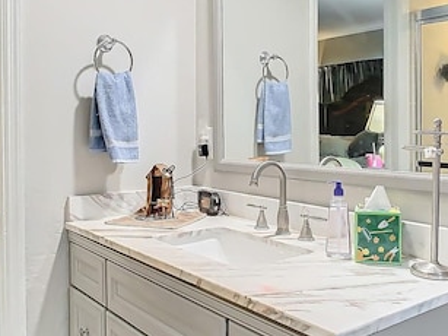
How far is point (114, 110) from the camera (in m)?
2.016
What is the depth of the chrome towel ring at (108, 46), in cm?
208.8
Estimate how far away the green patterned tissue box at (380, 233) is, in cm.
142.5
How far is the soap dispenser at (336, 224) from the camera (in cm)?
153.9
